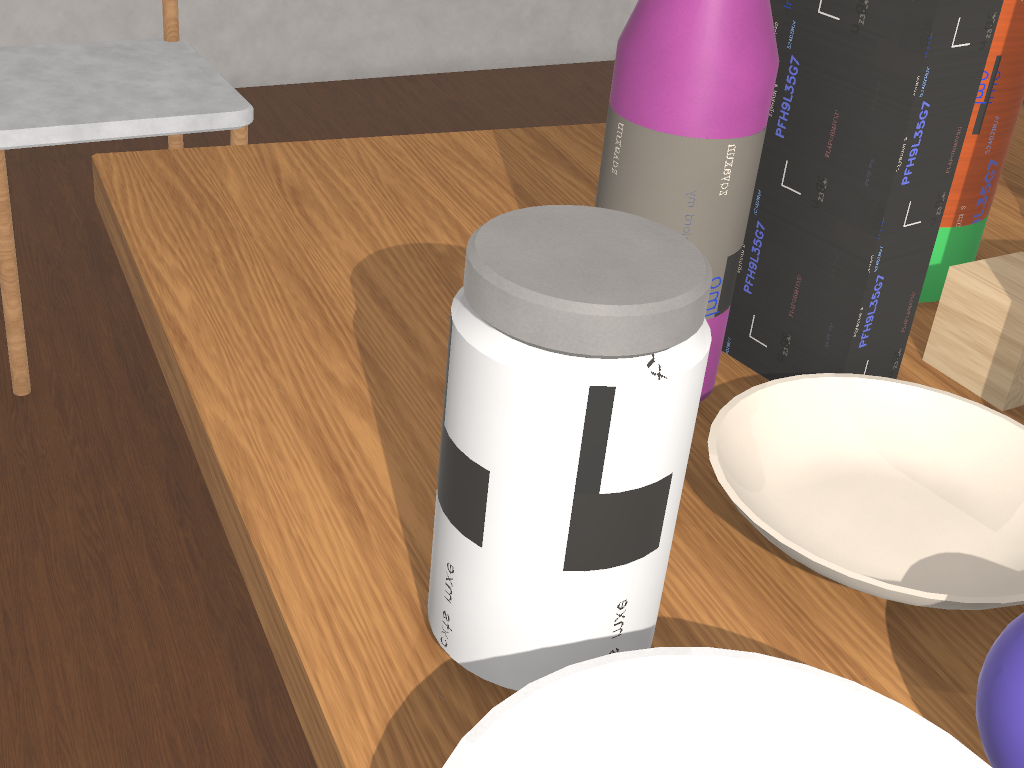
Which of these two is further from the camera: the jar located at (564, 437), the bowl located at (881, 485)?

the bowl

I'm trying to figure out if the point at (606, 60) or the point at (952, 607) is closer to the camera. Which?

the point at (952, 607)

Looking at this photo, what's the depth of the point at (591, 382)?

32.0 centimetres

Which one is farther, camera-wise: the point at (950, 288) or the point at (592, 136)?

the point at (592, 136)

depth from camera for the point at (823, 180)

50.3 centimetres

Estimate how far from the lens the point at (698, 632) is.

41.0 centimetres

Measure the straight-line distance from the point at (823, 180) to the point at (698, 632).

19.3 centimetres

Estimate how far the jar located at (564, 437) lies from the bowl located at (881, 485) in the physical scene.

20.3 centimetres

